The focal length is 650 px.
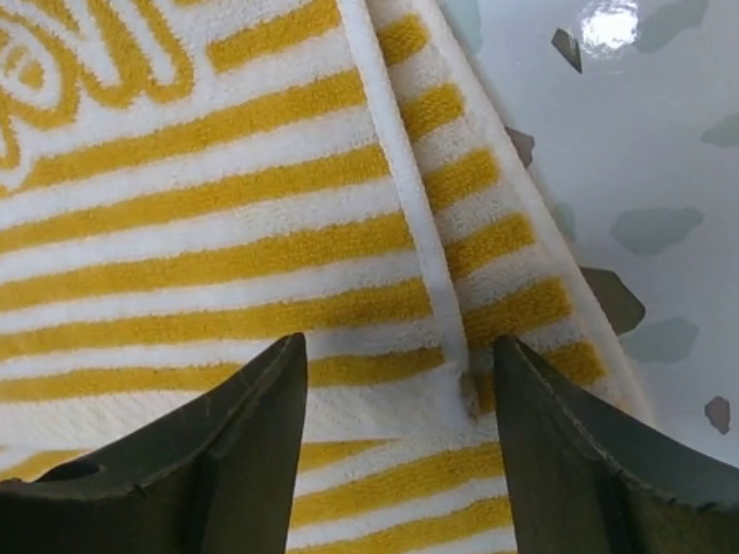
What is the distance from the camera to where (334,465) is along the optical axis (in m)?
0.18

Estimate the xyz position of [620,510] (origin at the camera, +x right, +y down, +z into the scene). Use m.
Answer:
(0.025, 0.023, 0.063)

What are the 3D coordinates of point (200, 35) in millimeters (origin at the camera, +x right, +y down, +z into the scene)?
(-38, -54, 148)

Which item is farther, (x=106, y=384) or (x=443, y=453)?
(x=106, y=384)

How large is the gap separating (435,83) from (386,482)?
4.14 inches

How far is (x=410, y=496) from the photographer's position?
6.91 inches

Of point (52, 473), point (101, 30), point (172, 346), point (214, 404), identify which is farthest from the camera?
point (172, 346)

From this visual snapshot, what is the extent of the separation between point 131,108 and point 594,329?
0.12 m

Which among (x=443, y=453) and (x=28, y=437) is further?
(x=28, y=437)

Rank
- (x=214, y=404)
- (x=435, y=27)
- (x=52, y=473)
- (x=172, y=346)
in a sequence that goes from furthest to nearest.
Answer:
(x=172, y=346)
(x=435, y=27)
(x=214, y=404)
(x=52, y=473)

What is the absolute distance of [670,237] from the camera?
0.418 feet

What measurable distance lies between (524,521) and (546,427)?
0.03 metres

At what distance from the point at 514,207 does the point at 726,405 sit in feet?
0.20

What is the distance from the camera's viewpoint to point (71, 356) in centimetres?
20.6

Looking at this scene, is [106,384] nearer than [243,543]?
No

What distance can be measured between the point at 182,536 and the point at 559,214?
9.9 cm

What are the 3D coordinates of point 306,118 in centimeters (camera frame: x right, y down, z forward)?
(-1.4, -3.5, 14.5)

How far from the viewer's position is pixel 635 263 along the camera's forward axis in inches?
5.21

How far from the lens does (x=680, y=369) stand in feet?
0.44

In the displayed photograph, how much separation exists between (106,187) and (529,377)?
125mm

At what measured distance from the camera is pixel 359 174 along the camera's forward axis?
0.14 meters

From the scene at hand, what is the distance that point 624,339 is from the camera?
139mm

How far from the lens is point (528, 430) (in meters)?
0.11
